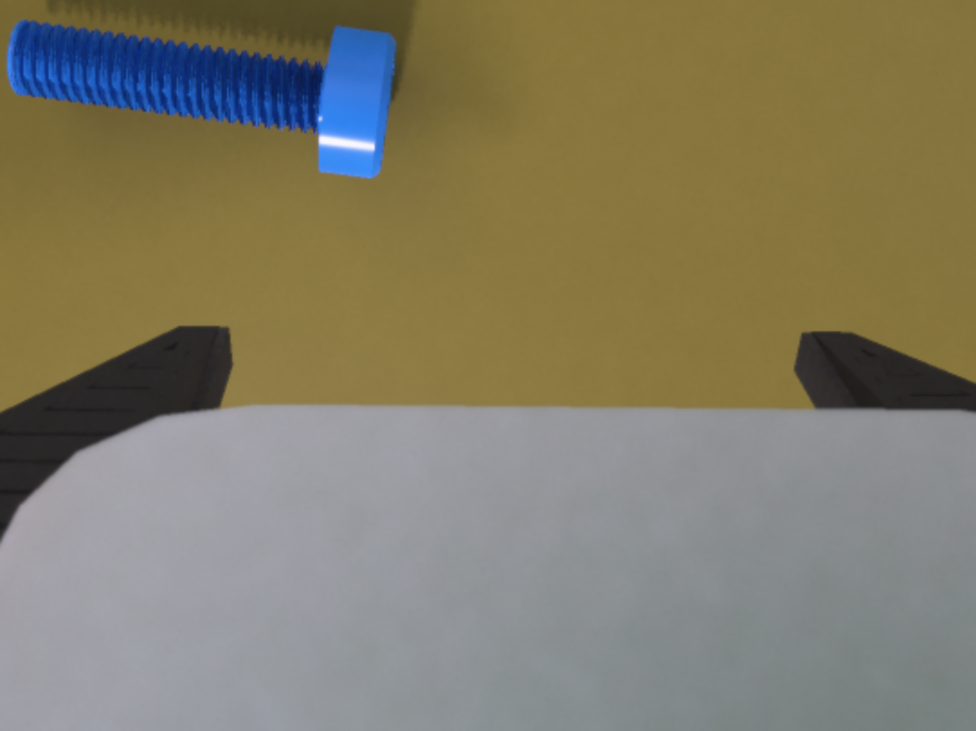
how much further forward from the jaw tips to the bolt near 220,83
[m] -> ~0.033 meters
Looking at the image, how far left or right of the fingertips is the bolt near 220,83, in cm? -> 3.6 centimeters to the left
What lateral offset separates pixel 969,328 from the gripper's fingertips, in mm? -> 76 millimeters to the right
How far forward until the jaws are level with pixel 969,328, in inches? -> ~1.7 inches
